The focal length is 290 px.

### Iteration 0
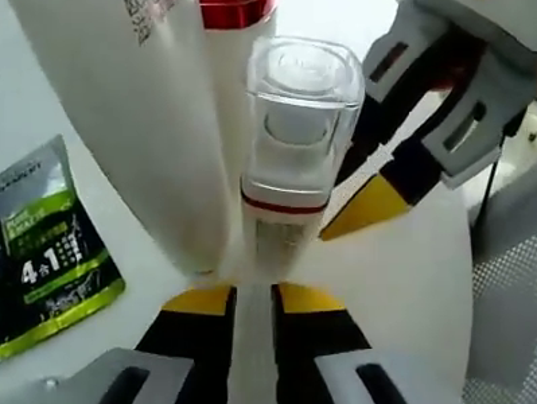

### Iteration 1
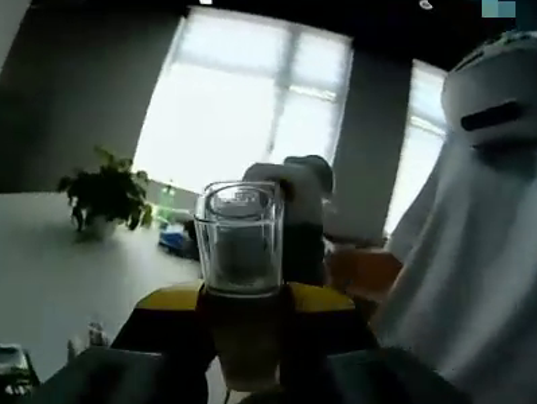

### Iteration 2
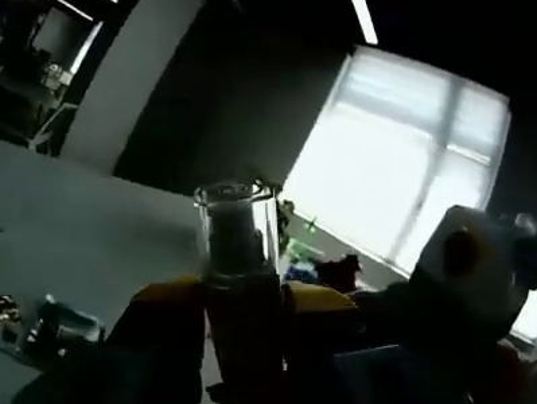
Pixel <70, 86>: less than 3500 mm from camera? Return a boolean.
true
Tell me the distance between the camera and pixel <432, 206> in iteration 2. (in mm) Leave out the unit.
2177
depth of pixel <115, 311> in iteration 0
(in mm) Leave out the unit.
137
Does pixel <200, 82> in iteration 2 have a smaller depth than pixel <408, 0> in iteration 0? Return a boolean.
false
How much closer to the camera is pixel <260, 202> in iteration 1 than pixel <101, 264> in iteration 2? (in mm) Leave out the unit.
481
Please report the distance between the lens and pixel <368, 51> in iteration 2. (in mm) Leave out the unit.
2571
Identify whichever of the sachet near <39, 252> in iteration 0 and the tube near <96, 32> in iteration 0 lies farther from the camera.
sachet
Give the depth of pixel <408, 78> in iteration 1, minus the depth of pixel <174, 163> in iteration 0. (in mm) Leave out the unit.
2402
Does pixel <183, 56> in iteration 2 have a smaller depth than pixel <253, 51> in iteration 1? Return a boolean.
false
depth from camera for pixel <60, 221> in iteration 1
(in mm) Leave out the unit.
991
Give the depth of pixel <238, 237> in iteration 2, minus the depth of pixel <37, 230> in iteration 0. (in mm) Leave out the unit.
-59
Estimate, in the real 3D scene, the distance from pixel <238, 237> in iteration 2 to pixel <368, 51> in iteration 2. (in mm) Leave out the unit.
3117
